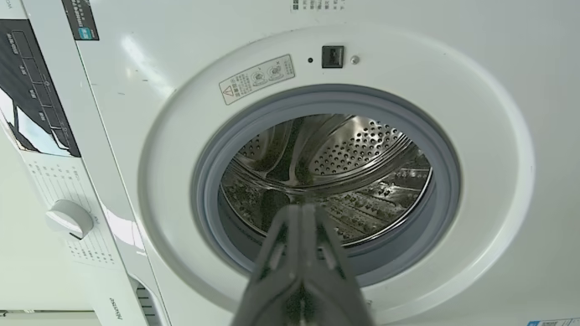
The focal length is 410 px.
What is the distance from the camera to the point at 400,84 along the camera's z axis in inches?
17.29

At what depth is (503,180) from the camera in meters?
0.504

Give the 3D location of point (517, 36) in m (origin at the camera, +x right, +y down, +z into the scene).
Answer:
(0.212, -0.118, 0.391)

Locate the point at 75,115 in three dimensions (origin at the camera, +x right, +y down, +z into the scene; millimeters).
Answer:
(-227, -50, 445)

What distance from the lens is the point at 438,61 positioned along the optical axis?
1.382 ft

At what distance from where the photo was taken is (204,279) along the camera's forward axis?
616mm

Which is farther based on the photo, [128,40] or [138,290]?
[138,290]

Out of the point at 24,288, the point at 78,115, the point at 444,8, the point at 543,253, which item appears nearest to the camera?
the point at 444,8

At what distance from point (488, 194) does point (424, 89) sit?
0.582 ft

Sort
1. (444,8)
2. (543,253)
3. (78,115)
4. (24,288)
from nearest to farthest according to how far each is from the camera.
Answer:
(444,8), (78,115), (543,253), (24,288)

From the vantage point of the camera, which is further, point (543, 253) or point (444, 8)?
point (543, 253)

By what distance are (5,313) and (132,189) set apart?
1.332 metres

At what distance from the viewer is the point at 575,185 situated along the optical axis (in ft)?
1.609

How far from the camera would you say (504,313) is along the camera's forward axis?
636 millimetres

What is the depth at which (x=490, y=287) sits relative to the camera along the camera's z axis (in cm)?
59.6

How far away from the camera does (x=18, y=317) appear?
1406 mm

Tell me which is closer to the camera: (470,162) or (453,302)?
(470,162)

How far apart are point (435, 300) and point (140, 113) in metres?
0.498

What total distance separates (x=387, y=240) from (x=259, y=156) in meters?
0.365

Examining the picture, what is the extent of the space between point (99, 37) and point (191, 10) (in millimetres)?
94

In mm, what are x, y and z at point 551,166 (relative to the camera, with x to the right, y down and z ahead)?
(302, 4, 474)

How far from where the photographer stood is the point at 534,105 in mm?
430

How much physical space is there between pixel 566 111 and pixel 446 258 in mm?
254
